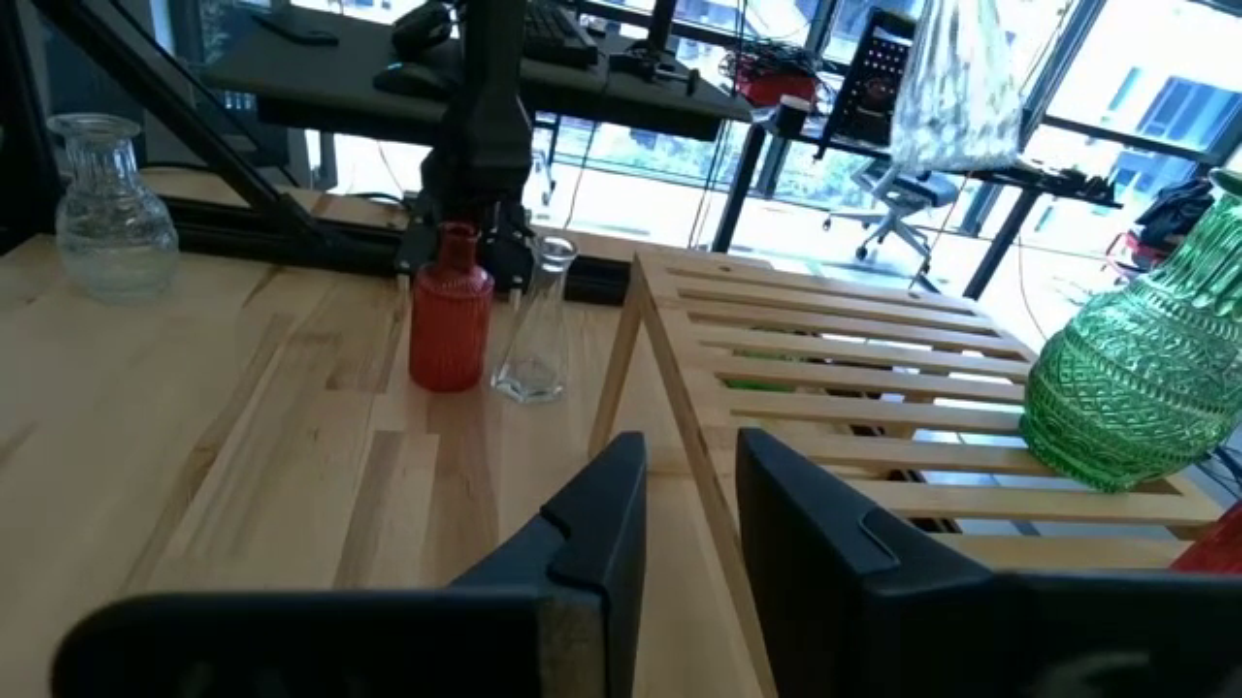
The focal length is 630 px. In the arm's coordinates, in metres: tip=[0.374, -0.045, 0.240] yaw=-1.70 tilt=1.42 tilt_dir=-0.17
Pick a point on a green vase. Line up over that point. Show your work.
Green vase: at (1136, 375)
Going straight down, the gripper lands: below the image
Offset right in the image ≈ 0.201 m
Offset up in the image ≈ 0.127 m
Image right, in the arm's axes = (cos(yaw), sin(yaw)) = (cos(-1.70), sin(-1.70)) = (-0.129, -0.992)
Image up, in the arm's axes = (-sin(yaw), cos(yaw)) = (0.992, -0.129)
Move = offset right * image right + offset up * image up = 0.201 * (-0.129, -0.992) + 0.127 * (0.992, -0.129) = (0.100, -0.216) m
Goal = tip + move = (0.374, -0.045) + (0.100, -0.216) = (0.474, -0.261) m
Length of the move = sqrt(0.100^2 + (-0.216)^2) = 0.238 m
Lined up to begin with (within 0.02 m)? 0.238 >= 0.02, so no
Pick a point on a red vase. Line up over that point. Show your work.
Red vase: at (451, 309)
Going straight down, the gripper lands: below the image
Offset right in the image ≈ -0.110 m
Offset up in the image ≈ 0.333 m
Image right, in the arm's axes = (cos(yaw), sin(yaw)) = (cos(-1.70), sin(-1.70)) = (-0.129, -0.992)
Image up, in the arm's axes = (-sin(yaw), cos(yaw)) = (0.992, -0.129)
Move = offset right * image right + offset up * image up = -0.110 * (-0.129, -0.992) + 0.333 * (0.992, -0.129) = (0.345, 0.066) m
Goal = tip + move = (0.374, -0.045) + (0.345, 0.066) = (0.719, 0.021) m
Length of the move = sqrt(0.345^2 + 0.066^2) = 0.351 m
Lined up to begin with (within 0.02 m)? 0.351 >= 0.02, so no
